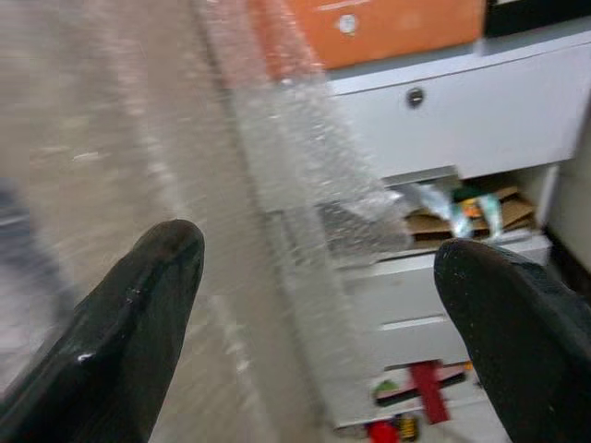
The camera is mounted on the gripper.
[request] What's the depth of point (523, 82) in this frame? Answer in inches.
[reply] Its depth is about 16.3 in.
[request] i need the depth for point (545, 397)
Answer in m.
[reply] Maybe 0.063 m.
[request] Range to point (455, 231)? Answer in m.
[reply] 0.527 m, roughly.
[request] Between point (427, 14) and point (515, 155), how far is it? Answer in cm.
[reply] 21.9 cm or so.
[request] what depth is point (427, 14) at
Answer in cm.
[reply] 36.3 cm from the camera.
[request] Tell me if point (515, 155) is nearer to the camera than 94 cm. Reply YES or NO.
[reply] YES
